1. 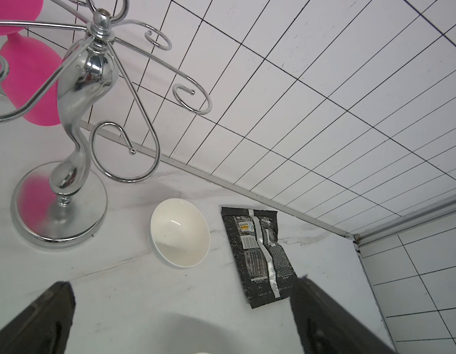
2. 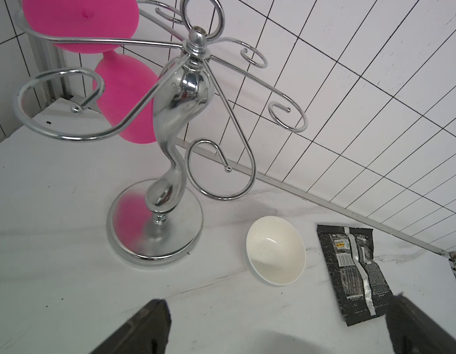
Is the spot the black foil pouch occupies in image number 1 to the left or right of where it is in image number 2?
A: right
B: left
B
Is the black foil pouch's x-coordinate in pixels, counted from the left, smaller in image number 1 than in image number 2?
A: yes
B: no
A
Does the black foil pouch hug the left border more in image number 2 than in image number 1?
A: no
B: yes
A
